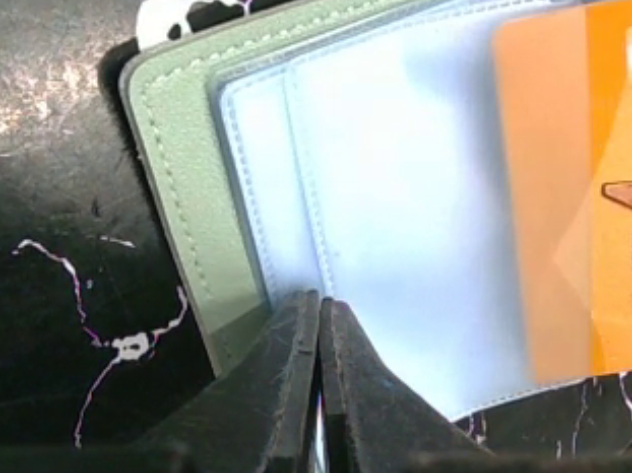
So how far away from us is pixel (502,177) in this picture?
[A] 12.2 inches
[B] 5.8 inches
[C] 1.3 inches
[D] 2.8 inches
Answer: B
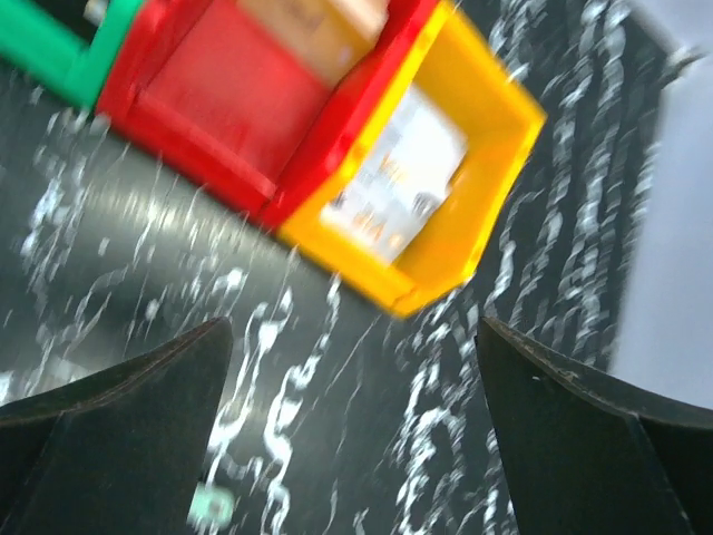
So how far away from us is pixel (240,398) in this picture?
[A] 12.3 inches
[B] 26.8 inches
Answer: A
